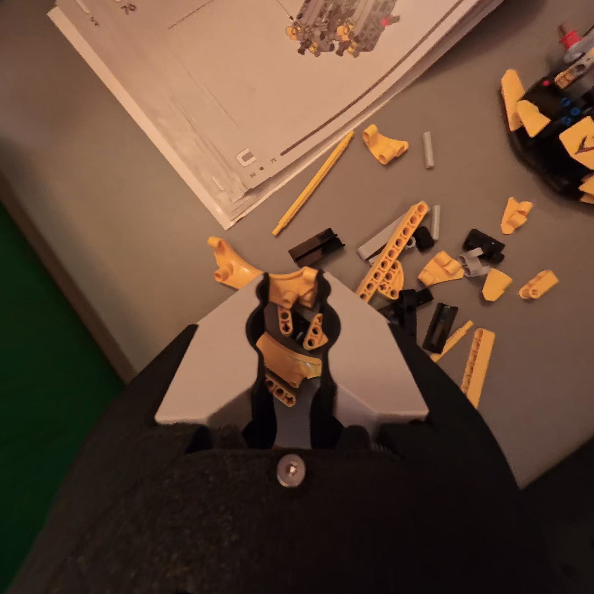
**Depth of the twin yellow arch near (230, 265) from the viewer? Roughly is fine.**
0.16 m.

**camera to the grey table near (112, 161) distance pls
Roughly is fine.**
The camera is 0.17 m from the grey table near (112, 161).

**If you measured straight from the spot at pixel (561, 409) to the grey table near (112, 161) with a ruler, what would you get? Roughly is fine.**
It comes to 0.34 m.

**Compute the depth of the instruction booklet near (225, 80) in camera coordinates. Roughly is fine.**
Depth: 0.17 m.

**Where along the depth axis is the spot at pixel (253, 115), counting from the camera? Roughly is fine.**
It's 0.17 m away.

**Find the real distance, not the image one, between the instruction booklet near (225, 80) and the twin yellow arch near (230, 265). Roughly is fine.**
About 0.13 m apart.

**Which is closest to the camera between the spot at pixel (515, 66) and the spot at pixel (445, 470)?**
The nearer one is the spot at pixel (445, 470).

